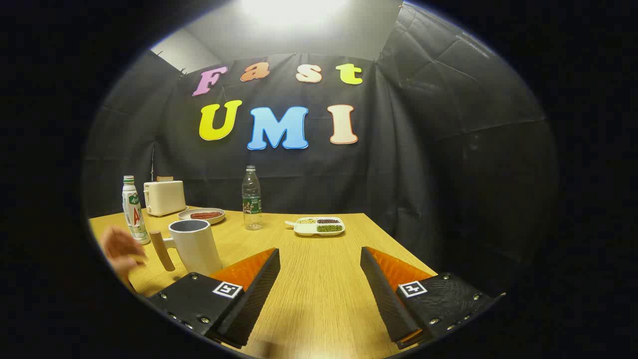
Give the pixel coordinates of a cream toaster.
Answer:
(164, 197)

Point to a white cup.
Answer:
(195, 245)

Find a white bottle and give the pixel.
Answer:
(134,211)

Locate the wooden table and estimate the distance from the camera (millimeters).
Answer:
[324, 279], 231 millimeters

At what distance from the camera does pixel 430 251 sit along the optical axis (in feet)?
1.961

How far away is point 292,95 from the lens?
86.4cm

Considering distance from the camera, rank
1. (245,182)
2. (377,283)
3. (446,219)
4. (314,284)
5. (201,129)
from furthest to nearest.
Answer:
(201,129), (446,219), (245,182), (314,284), (377,283)

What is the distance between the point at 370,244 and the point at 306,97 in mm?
966

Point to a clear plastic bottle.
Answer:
(252,198)

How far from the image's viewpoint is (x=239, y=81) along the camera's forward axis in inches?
32.12

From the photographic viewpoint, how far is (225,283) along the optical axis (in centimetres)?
6.7

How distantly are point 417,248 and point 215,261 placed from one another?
82.5 centimetres

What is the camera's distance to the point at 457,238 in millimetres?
475

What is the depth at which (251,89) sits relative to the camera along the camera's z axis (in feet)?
2.729

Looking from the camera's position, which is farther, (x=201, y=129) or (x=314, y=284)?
(x=201, y=129)

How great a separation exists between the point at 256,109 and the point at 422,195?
1071 millimetres

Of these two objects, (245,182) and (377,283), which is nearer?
(377,283)

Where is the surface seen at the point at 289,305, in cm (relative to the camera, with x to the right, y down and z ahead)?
(-4.5, 18.4, 15.8)

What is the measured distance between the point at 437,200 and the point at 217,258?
806 mm

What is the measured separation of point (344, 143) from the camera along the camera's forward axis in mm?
876

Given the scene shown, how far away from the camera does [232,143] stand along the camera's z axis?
0.826 meters

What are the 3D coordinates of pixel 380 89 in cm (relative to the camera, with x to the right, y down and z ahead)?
(35.3, -68.3, 80.6)
